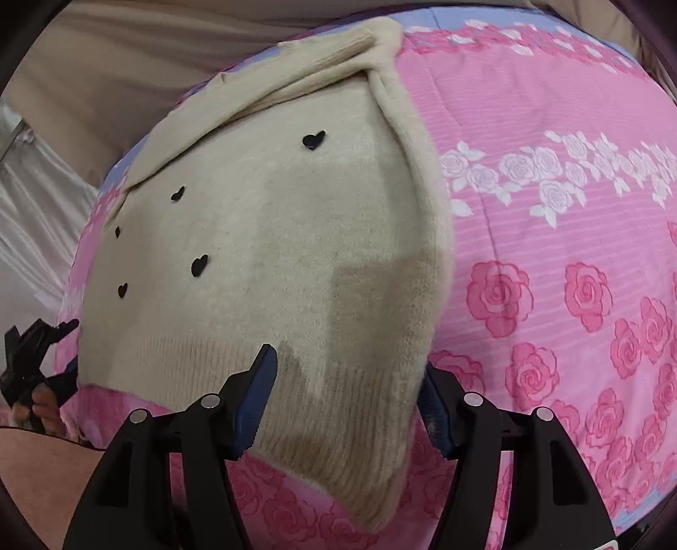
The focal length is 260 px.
Operator: i need the depth for the point at (216, 169)
Measure in inches. Leave out the unit.
Robot: 8.0
Operator: Report the depth value at the point at (202, 174). Measure in inches. Leave out the unit.
Robot: 8.3
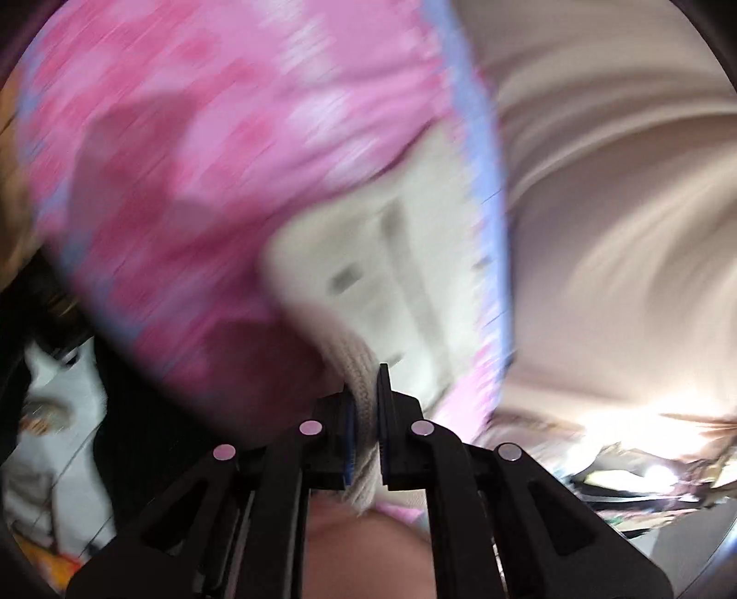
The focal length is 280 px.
Operator: i need the depth for the point at (564, 412)
Measure in inches. Leave out the unit.
Robot: 32.2
Operator: Report the depth value at the point at (580, 304). Measure in inches. Leave out the unit.
Robot: 24.1
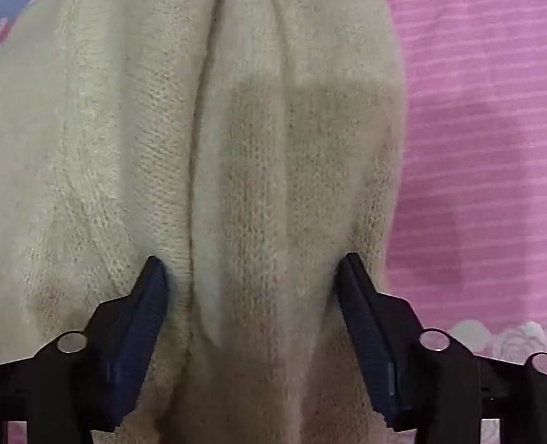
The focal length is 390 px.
Operator: i need the depth for the point at (286, 270)
Measure in inches. Leave out the unit.
Robot: 4.3
Operator: Report the depth value at the point at (293, 322). Measure in inches. Leave out the unit.
Robot: 4.4
